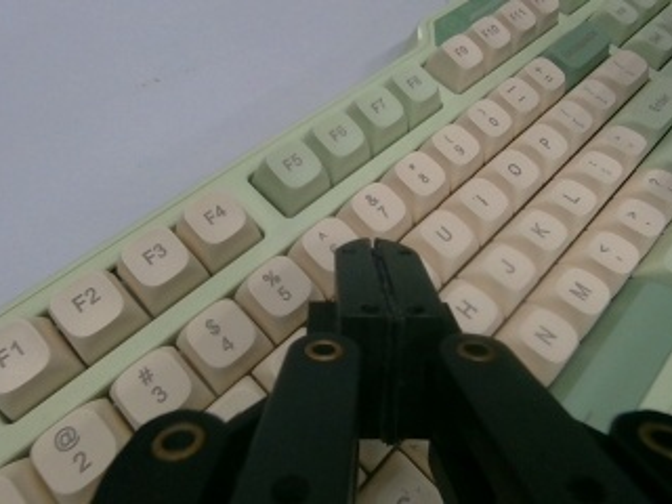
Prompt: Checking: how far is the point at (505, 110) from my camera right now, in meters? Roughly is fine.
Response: 0.16 m

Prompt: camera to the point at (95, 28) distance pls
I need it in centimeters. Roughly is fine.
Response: 22 cm

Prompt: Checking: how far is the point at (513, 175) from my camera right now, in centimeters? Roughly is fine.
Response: 15 cm

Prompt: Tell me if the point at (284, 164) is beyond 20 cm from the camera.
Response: no

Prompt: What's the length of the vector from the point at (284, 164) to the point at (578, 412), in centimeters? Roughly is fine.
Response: 10 cm

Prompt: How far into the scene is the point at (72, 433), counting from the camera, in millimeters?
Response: 93 mm

